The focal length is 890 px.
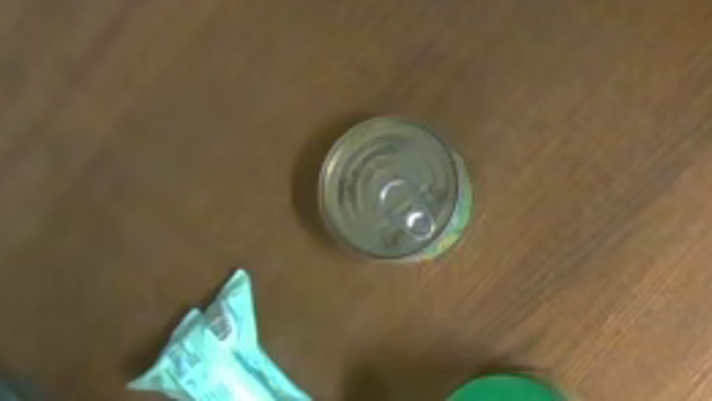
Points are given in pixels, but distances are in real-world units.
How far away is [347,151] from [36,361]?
23.1cm

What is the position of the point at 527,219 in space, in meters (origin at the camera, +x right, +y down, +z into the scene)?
(0.093, 0.010, 0.465)

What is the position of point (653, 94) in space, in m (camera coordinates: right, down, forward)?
(0.158, -0.057, 0.453)

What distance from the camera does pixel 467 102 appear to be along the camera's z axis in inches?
19.12

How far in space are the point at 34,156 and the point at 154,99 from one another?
84 mm

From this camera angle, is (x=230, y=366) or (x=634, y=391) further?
(x=230, y=366)

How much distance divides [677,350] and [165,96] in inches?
12.88

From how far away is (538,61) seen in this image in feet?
1.563

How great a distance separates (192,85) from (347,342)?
179 mm

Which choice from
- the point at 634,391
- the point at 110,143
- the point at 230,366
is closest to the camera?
the point at 634,391

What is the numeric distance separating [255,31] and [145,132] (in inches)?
3.45

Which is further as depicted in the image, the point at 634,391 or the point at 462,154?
the point at 462,154

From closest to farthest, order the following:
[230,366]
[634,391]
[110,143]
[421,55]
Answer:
[634,391]
[230,366]
[421,55]
[110,143]

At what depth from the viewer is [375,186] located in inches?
18.12

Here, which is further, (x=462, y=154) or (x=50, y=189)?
(x=50, y=189)

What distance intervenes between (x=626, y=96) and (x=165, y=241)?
0.273m

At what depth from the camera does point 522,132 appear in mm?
473

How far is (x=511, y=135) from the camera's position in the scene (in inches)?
18.70

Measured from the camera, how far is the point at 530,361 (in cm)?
45.2

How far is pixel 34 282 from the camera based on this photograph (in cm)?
55.6

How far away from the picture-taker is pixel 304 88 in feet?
1.704

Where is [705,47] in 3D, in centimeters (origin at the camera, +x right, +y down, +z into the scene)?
(18.5, -8.1, 44.8)

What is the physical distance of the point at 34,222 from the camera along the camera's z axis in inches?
22.17
